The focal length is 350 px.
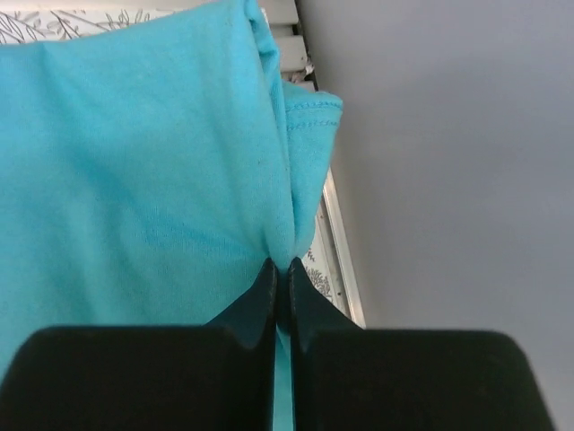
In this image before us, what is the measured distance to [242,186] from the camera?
0.138 m

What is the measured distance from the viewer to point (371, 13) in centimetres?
17.7

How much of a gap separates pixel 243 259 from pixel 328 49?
0.140 metres

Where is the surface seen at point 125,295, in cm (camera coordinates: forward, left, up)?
(15.5, 7.2, -3.4)

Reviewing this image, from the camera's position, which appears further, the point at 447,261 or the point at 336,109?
the point at 447,261

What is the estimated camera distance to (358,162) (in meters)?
0.216

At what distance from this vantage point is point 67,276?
0.150m

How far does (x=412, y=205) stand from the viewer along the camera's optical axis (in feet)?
0.621

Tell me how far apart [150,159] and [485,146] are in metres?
0.140

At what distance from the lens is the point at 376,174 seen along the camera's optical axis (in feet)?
0.675

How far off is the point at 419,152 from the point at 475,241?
5.1 cm

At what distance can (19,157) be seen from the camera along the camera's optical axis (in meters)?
0.142

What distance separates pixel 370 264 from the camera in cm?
23.2

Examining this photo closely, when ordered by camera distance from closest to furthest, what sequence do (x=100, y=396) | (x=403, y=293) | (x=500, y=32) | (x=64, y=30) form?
(x=100, y=396), (x=500, y=32), (x=64, y=30), (x=403, y=293)

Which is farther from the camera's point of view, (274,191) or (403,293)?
(403,293)

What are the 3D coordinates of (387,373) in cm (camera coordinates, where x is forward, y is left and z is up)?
(3.1, -0.9, -1.4)

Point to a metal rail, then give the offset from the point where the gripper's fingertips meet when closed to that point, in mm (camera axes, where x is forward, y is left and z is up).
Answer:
(336, 233), offset (75, -33, 10)
